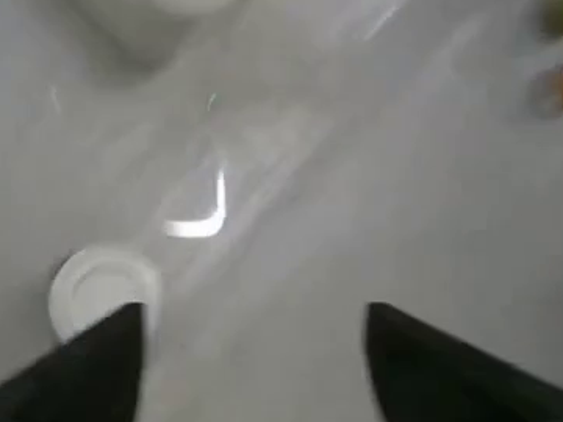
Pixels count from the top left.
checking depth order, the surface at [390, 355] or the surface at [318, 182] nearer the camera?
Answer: surface at [390, 355]
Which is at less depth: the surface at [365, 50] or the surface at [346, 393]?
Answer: surface at [346, 393]
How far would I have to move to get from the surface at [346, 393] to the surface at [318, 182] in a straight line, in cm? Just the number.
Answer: 14.6
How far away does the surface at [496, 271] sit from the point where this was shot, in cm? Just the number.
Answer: 41.8
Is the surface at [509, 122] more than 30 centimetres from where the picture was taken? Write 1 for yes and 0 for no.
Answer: 1
